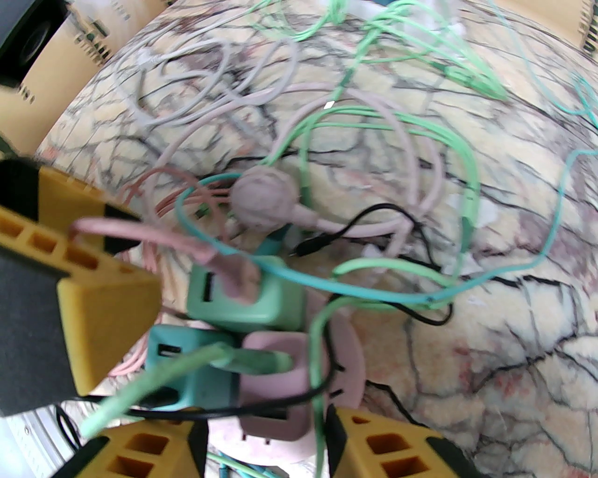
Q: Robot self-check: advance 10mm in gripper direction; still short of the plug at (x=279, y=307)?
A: Yes
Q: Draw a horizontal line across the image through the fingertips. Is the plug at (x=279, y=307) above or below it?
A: Above
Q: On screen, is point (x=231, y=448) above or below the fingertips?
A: Below
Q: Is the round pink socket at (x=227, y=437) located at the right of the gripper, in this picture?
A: No
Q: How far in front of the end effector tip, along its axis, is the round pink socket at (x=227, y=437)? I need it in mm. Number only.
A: 17
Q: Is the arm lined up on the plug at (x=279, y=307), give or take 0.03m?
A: Yes
